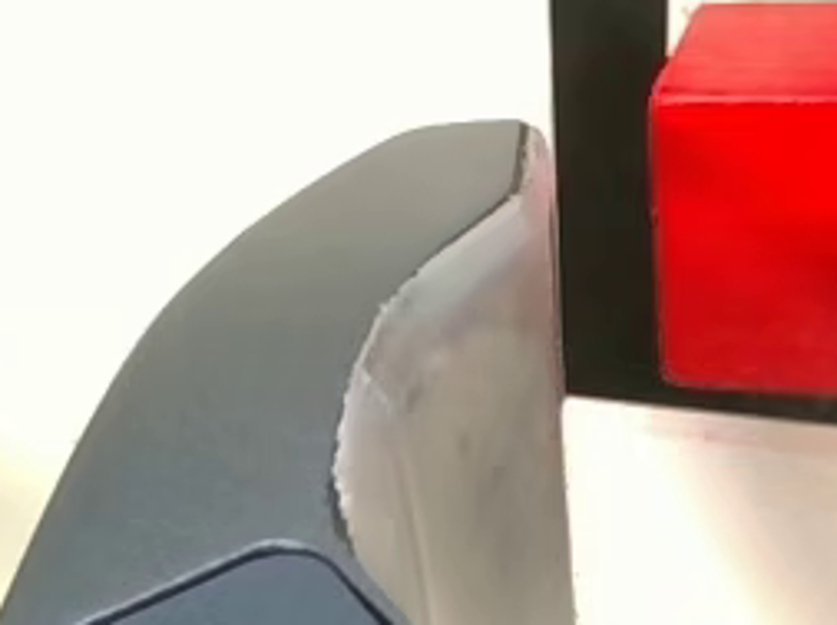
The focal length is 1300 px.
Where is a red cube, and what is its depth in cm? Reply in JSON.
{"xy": [822, 130], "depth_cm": 14.9}
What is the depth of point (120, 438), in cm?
8.4
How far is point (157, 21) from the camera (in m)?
0.211
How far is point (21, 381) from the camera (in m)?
0.256
